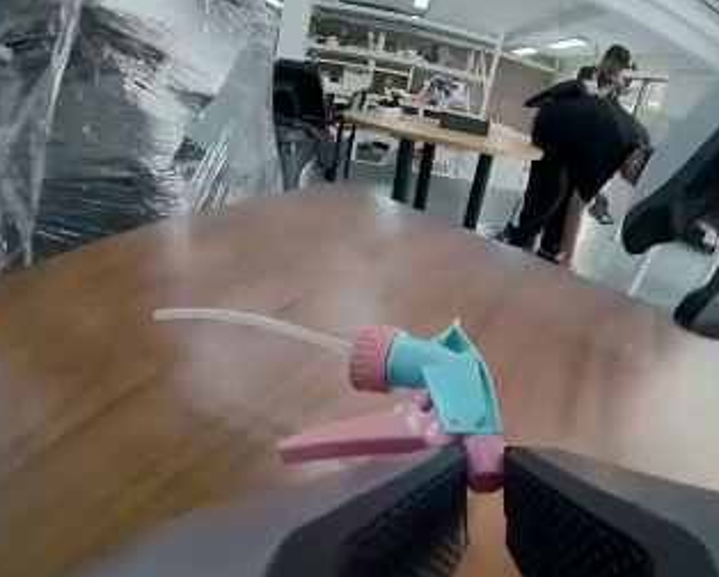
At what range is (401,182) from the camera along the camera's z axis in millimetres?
1641

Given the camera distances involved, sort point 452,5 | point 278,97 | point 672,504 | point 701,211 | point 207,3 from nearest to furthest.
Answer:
point 672,504
point 701,211
point 207,3
point 278,97
point 452,5

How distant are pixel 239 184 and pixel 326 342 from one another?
0.51 meters

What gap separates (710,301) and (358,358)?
0.425 ft

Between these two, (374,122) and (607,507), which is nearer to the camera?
(607,507)

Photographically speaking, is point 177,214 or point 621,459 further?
point 177,214

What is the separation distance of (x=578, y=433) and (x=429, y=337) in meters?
0.13

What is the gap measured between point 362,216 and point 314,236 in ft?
0.29

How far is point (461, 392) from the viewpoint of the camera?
0.400 feet

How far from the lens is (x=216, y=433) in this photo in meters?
0.18

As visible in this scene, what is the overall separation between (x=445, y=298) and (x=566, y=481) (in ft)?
0.80

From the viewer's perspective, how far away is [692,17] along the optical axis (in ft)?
6.80

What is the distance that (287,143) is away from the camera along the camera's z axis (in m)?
1.23

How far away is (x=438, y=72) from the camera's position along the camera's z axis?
342.7 cm

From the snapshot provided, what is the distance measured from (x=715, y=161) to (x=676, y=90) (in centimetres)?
577.4

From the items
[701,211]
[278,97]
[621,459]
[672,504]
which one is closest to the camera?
[672,504]

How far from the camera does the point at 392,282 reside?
1.065 ft

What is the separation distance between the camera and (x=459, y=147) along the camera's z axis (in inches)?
48.24

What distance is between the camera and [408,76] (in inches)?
137.46

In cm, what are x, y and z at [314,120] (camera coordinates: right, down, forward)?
(-21.1, -68.2, 139.6)

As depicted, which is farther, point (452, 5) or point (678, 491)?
point (452, 5)

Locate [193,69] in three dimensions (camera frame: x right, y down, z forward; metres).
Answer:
(-0.250, -0.293, 0.449)

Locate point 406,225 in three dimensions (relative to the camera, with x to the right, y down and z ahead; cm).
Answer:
(5.8, -8.2, 44.6)
